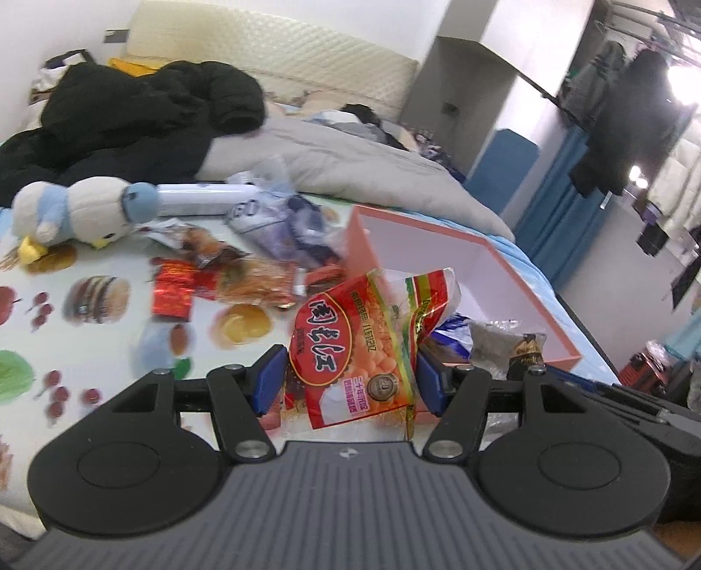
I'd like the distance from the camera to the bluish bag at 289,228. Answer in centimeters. 50.9 centimetres.
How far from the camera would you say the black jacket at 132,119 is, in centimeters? 51.0 centimetres.
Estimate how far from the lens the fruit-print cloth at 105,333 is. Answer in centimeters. 31.1 centimetres.
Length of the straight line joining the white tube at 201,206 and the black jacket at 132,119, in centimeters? 27.1 centimetres.
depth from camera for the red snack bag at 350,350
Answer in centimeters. 13.8 centimetres.
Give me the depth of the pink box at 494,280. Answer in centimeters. 60.1 centimetres.
